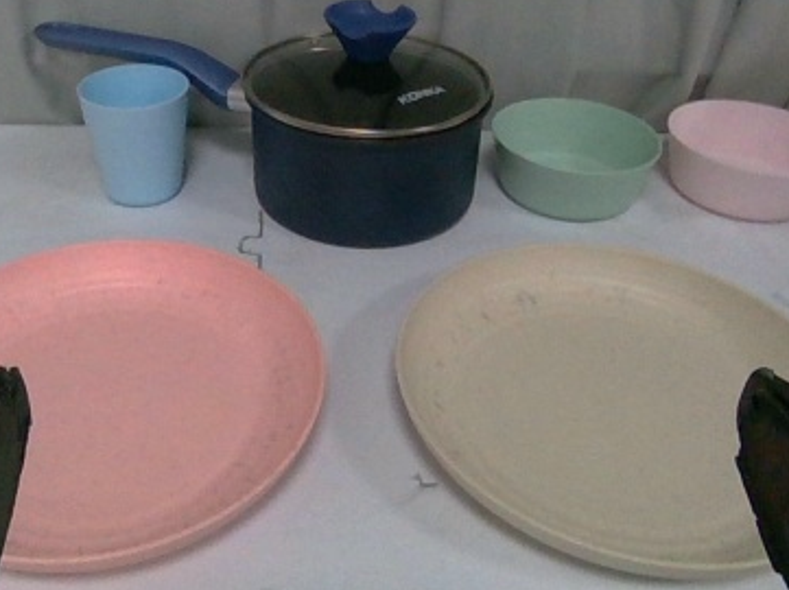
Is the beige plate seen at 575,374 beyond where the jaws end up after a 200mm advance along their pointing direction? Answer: yes
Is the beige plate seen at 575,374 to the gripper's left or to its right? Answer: right
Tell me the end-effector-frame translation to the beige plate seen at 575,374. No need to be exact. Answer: right: 15cm; down: 25cm; forward: 28cm
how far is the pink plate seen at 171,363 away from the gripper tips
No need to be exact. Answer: 39cm
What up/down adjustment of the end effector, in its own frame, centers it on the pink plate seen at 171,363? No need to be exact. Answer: down: 25cm
